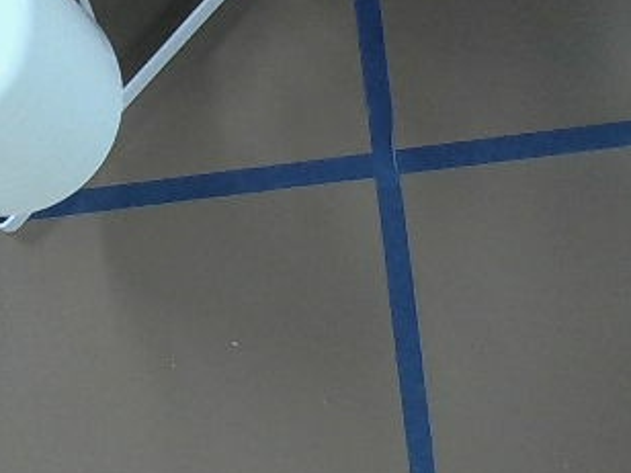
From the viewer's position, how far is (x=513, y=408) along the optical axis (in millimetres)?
375

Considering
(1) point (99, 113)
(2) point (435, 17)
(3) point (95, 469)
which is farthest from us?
(2) point (435, 17)

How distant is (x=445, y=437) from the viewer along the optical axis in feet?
1.223

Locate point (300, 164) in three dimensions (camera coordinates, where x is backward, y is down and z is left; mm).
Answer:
(-383, -28, 6)

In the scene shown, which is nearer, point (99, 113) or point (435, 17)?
point (99, 113)

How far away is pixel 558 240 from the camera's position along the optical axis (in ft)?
1.256

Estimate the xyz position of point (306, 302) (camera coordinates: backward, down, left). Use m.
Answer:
(-0.377, 0.026, 0.004)

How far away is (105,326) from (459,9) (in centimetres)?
18.7

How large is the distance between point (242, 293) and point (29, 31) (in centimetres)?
17.1

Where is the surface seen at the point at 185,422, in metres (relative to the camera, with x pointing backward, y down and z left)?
(-0.370, 0.074, 0.051)

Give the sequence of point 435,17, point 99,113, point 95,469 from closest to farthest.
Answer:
point 99,113
point 95,469
point 435,17

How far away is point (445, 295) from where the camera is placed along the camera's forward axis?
0.379 metres

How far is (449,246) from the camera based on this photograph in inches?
15.01

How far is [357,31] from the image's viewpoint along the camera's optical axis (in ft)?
1.279

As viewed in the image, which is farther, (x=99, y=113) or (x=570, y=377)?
(x=570, y=377)

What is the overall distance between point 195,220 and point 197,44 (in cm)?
7.0

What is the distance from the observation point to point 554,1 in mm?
393

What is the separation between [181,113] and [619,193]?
0.174m

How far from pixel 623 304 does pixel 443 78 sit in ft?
0.368

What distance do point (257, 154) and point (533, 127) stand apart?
108mm

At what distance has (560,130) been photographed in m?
0.387

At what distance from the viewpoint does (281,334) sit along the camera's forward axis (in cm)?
37.5

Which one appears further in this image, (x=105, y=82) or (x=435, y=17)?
(x=435, y=17)
